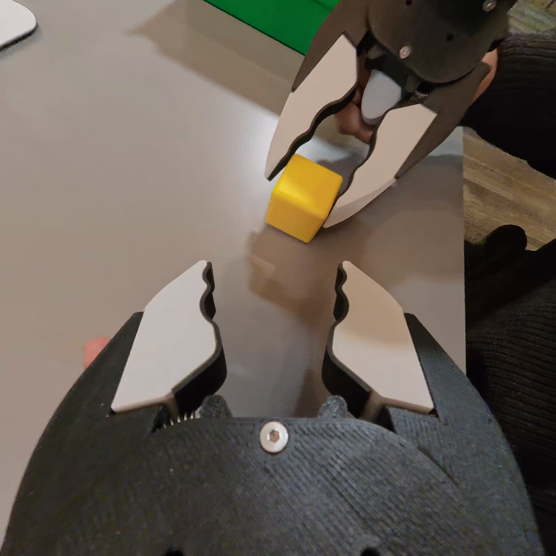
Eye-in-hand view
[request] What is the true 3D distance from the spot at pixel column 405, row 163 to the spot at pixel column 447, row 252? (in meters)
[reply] The direct distance between the spot at pixel column 405, row 163 and the spot at pixel column 447, row 252 works out to 0.128 m.
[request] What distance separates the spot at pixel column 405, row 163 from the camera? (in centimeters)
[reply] Measured from the camera, the spot at pixel column 405, row 163 is 15.1 cm away.
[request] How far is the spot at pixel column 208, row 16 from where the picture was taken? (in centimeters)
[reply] From the viewpoint of this photo, the spot at pixel column 208, row 16 is 29.6 cm away.
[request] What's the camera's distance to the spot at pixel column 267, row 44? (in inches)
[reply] The camera sees the spot at pixel column 267, row 44 at a depth of 11.9 in.
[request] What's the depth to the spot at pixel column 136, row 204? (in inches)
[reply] The estimated depth of the spot at pixel column 136, row 204 from the camera is 7.1 in.
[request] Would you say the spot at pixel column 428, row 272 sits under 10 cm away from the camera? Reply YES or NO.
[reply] NO
